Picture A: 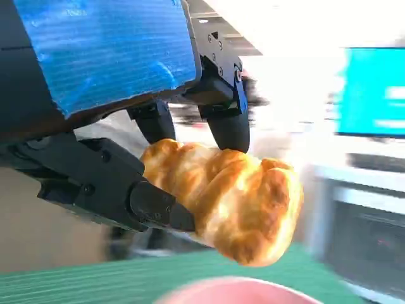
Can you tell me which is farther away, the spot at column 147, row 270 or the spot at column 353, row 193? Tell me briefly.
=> My answer is the spot at column 353, row 193.
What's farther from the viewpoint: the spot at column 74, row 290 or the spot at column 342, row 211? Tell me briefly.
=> I think the spot at column 342, row 211.
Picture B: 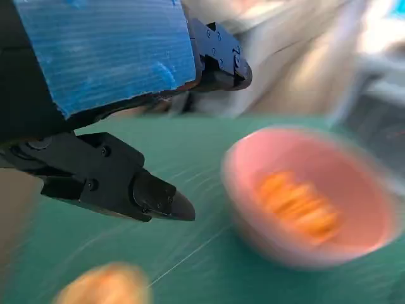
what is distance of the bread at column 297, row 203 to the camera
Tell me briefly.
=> I'd estimate 12 inches.
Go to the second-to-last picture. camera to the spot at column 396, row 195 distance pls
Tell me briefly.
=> Estimated at 33 inches.
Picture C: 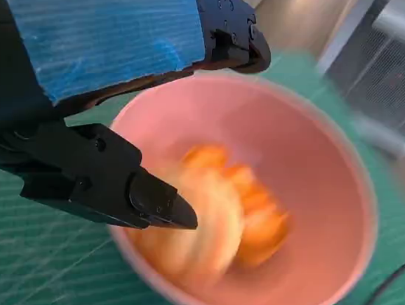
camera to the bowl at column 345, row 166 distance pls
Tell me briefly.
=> The depth is 9 inches.
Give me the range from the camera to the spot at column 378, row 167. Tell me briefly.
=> About 15 inches from the camera.
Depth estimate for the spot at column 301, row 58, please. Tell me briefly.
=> 19 inches.
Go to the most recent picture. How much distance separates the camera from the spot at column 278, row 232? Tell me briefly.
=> About 9 inches.
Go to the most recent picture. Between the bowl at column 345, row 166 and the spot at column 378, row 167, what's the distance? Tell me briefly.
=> Estimated: 7 inches.
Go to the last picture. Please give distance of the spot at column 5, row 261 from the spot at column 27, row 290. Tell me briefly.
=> About 1 inch apart.
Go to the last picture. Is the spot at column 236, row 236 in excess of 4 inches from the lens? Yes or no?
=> yes
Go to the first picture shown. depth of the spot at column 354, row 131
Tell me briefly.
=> 36 inches.
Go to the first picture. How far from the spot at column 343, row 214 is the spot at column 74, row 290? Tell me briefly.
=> My estimate is 37 inches.
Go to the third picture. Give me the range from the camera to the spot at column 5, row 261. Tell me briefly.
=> The depth is 9 inches.
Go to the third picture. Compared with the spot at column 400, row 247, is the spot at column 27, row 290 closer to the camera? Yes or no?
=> yes
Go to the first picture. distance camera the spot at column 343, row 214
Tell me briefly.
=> Approximately 38 inches.
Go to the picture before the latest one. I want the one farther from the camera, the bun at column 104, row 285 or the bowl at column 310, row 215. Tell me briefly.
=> The bowl is the more distant one.
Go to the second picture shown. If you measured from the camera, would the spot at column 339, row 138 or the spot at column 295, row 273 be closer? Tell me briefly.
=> It's the spot at column 295, row 273.
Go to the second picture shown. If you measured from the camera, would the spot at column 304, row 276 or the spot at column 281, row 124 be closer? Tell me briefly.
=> Pretty sure it's the spot at column 304, row 276.
